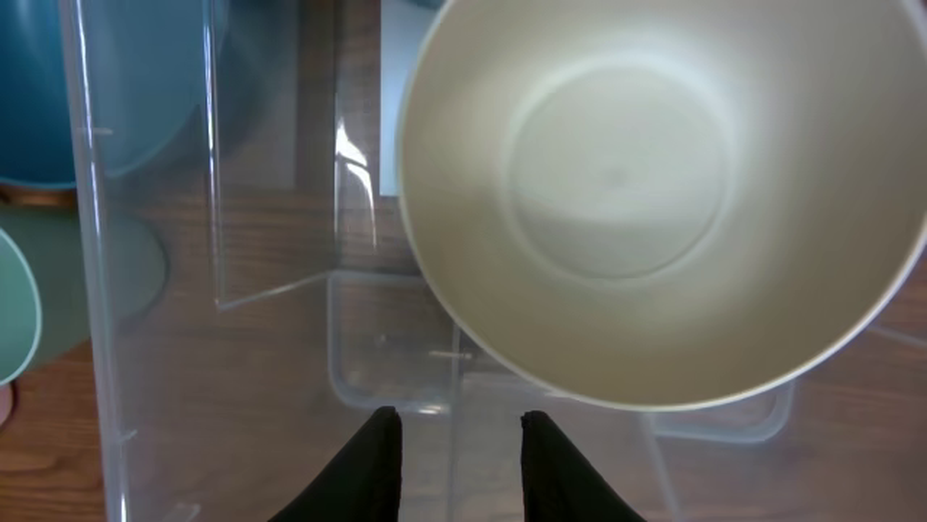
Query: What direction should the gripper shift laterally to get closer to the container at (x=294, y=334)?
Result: left
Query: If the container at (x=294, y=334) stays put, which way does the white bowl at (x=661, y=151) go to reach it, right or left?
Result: left
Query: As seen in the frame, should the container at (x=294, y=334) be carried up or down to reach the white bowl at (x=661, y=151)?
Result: up
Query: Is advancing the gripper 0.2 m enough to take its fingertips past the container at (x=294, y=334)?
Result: yes
